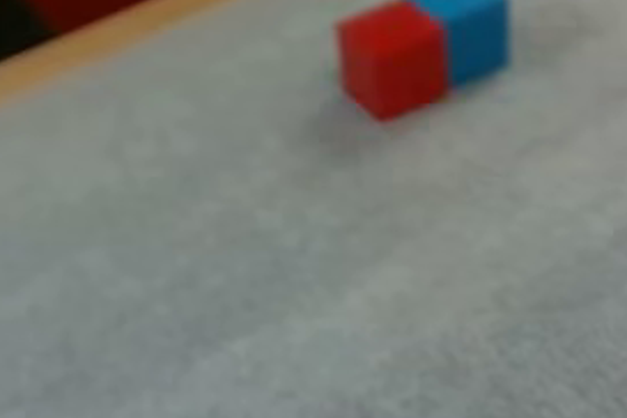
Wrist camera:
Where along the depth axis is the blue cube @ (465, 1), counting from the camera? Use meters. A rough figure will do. about 0.68 m
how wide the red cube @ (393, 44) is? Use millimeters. about 53 mm
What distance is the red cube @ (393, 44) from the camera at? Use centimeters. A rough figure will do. about 66 cm
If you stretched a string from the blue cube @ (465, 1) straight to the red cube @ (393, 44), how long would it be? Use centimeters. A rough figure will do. about 5 cm
